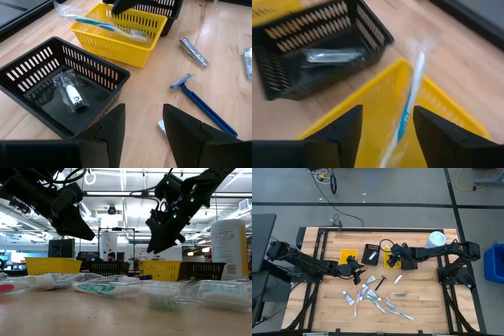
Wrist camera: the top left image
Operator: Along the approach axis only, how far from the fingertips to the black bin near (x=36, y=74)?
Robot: Roughly 13.5 cm.
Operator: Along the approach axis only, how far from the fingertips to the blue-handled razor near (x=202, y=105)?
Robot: Roughly 10.7 cm.
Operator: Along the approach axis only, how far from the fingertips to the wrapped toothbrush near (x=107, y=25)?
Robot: Roughly 20.3 cm.
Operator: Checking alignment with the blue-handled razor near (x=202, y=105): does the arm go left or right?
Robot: Right.
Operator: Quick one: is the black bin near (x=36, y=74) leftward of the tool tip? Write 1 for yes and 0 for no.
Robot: 1
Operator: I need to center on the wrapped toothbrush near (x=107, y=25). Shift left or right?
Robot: Left.
